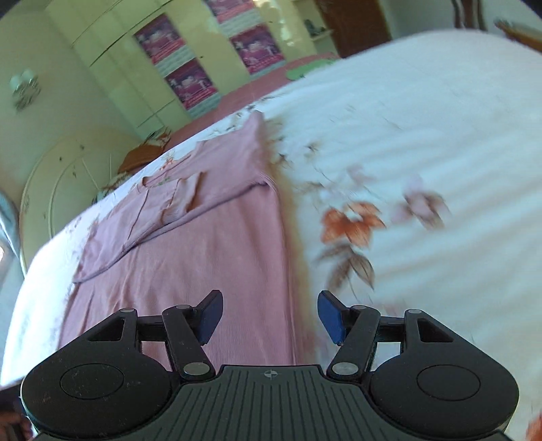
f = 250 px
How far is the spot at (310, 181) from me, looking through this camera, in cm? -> 28.1 cm
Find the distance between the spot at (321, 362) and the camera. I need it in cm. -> 16.0 cm
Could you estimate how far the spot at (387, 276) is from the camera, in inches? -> 6.9 in
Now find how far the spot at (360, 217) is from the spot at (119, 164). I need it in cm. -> 223.2 cm
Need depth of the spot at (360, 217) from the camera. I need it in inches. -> 8.6 in
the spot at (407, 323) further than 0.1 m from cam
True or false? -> false
